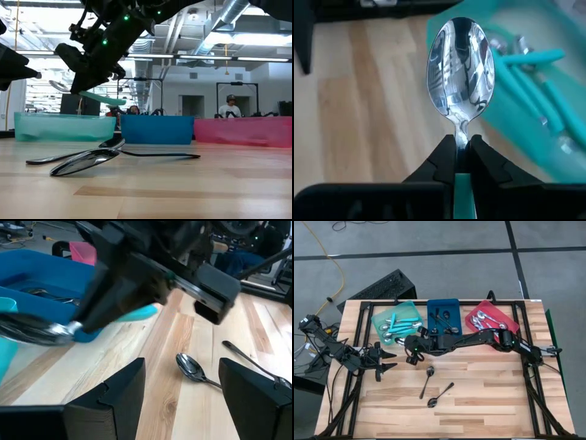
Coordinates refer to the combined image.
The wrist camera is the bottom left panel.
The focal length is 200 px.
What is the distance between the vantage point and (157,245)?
15.0 cm

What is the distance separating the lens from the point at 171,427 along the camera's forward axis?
8.61 inches

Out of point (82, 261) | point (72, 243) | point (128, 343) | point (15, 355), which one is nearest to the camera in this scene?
point (15, 355)

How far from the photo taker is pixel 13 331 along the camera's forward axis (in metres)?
0.115

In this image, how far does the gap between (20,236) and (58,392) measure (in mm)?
4189

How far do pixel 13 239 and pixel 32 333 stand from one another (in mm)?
4124

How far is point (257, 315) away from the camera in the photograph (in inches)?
20.40

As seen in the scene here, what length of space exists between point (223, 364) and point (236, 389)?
1.6cm

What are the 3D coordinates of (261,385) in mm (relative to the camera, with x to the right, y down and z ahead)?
(42, 20, 68)

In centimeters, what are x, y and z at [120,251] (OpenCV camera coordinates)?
(-2.0, -6.2, 15.9)

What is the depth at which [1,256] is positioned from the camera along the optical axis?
40.8 cm

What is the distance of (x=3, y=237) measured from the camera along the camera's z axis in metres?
3.347

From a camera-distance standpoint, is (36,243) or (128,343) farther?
(36,243)

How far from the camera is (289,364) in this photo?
0.347 meters

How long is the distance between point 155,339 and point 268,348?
0.784ft

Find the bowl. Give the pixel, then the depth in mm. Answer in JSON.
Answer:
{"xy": [5, 364], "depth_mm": 248}

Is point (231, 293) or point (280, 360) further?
point (280, 360)

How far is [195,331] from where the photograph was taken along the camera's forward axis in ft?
1.314
